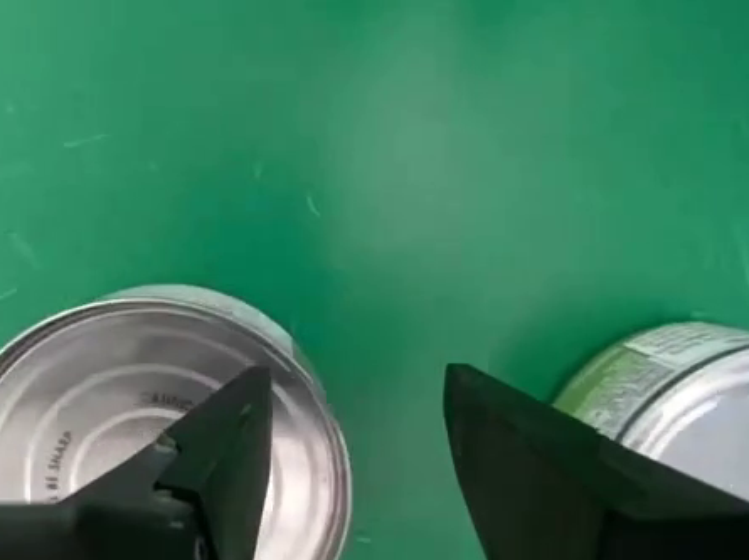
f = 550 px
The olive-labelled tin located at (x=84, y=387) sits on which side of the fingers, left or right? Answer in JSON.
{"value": "left"}
